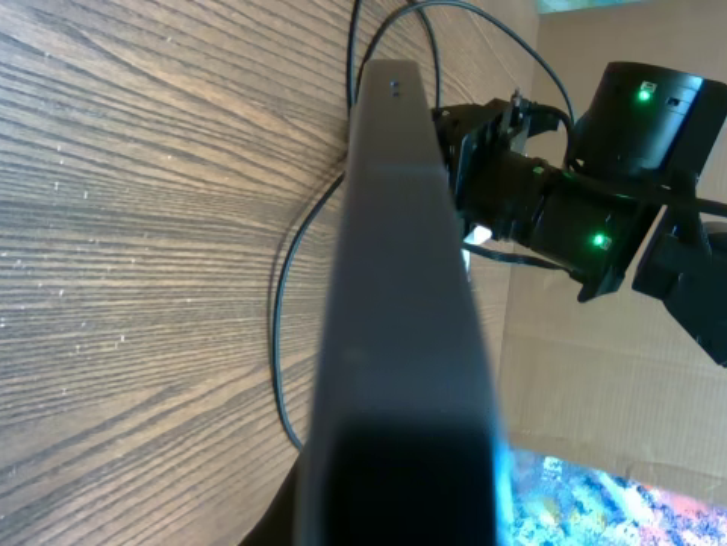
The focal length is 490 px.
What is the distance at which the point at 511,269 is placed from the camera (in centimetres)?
92.2

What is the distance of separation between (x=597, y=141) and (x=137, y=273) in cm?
26.5

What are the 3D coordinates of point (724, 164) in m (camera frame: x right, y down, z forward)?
(0.558, -0.167, 0.767)

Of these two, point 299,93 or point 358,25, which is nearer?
point 299,93

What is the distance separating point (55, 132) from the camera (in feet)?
0.640

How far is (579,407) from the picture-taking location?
0.882 meters

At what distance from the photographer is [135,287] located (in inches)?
9.29

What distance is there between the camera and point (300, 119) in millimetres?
333

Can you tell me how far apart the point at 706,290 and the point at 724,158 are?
0.651 m

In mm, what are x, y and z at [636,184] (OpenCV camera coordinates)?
(157, -51, 285)

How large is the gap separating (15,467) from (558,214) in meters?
0.308

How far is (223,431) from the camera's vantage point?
11.84 inches

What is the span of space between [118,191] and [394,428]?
0.220 metres

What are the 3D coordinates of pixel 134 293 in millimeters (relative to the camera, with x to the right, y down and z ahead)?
(-111, 10, 236)

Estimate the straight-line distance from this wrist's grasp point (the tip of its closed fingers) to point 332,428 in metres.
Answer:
0.055

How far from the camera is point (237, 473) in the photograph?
0.317 metres

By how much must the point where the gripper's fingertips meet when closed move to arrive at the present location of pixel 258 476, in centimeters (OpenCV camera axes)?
(-6.9, 10.6, 24.1)

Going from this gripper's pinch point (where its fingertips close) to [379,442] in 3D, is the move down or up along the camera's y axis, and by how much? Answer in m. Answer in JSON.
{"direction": "up", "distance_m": 0.019}

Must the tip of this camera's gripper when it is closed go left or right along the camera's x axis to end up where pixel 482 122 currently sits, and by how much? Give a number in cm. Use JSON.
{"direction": "right", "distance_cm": 8.1}

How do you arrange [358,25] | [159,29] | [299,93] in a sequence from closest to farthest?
[159,29]
[299,93]
[358,25]

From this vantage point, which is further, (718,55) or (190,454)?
(718,55)

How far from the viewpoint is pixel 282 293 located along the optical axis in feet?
1.090

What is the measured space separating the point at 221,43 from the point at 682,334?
2.728ft

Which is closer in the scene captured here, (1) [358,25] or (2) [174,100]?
(2) [174,100]

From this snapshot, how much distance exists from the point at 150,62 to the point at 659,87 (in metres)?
0.265

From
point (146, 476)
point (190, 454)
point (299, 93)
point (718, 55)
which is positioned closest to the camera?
point (146, 476)

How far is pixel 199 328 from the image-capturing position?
0.903 ft
